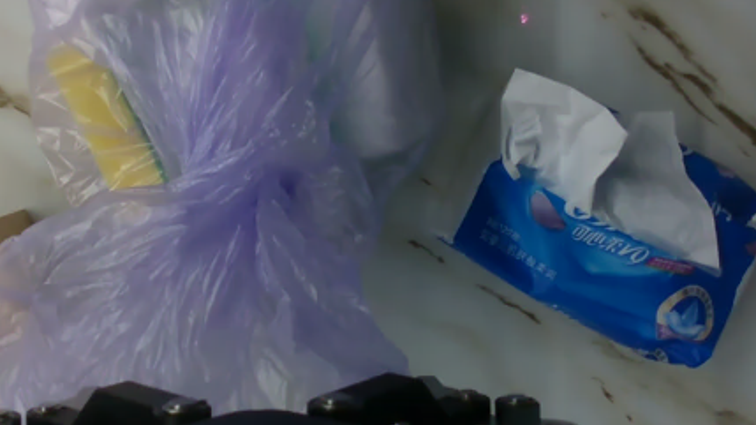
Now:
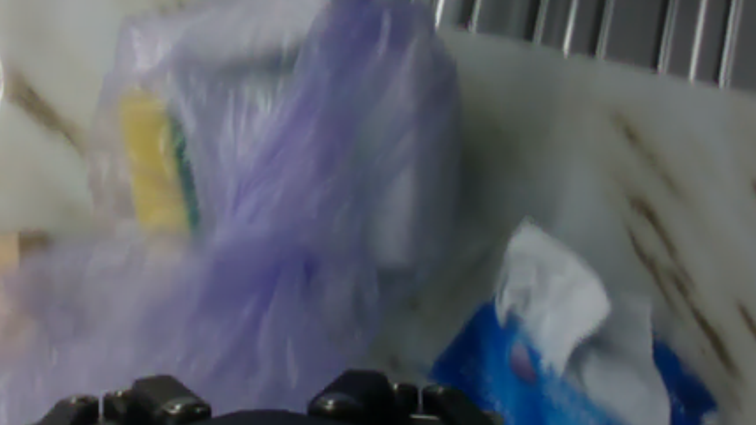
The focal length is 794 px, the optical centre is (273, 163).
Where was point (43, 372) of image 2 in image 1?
[47, 362]
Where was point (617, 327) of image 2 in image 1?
[640, 150]
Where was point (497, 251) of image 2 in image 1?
[496, 105]
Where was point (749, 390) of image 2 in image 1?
out of view
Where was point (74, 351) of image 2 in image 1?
[70, 335]
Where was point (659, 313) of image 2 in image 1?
[685, 122]
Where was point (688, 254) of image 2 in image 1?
[704, 52]
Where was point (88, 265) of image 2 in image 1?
[58, 245]
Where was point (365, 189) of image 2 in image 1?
[328, 85]
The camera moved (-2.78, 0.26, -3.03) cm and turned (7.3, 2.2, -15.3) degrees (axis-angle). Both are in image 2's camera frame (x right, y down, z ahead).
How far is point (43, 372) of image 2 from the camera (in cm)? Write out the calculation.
Match in image 1: (47, 362)
Lens distortion: small
Corrected for the turn = (47, 362) rotated by (-7.3, -2.2, 15.3) degrees = (-56, 400)
Parallax in x = -56 - 43 = -99 px
Pixels from centre = -56 - 273 = -329 px
Depth = (focal length · move right - pixels from centre · move ahead) / parallax = (794 · (-2.78) - (-329) · (-3.03)) / (-99) = (-2207.32 - 996.87) / (-99) = -3204.19 / (-99) = 32.4 cm
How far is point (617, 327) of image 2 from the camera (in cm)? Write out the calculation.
Match in image 1: (640, 150)
Lens distortion: small
Corrected for the turn = (640, 150) rotated by (-7.3, -2.2, 15.3) degrees = (586, 343)
Parallax in x = 586 - 617 = -31 px
Pixels from centre = 586 - 273 = 313 px
Depth = (focal length · move right - pixels from centre · move ahead) / parallax = (794 · (-2.78) - 313 · (-3.03)) / (-31) = (-2207.32 - (-948.39)) / (-31) = -1258.93 / (-31) = 40.6 cm
